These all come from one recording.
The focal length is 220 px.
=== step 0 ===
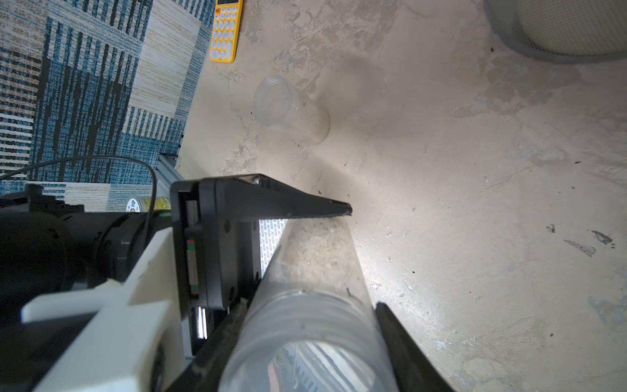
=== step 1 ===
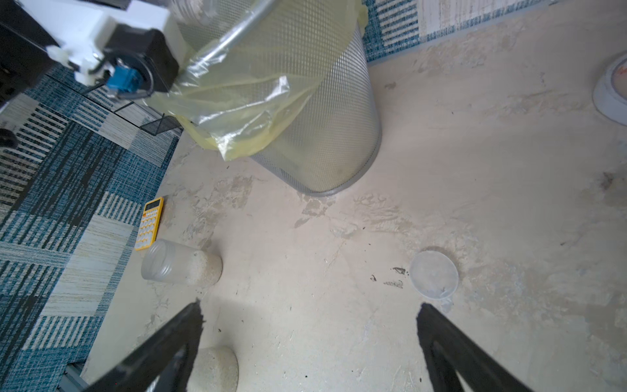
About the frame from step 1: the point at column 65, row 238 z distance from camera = 597 mm
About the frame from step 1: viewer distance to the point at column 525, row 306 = 236 mm
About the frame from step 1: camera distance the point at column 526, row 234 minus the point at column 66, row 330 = -338 mm
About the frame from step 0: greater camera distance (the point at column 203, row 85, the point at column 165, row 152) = The point at column 165, row 152
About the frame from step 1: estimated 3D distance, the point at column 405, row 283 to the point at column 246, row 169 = 418 mm
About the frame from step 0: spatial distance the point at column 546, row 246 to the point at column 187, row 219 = 363 mm
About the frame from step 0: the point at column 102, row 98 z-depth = 511 mm
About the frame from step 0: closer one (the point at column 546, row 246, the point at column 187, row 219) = The point at column 187, row 219
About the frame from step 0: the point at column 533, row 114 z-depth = 255 mm
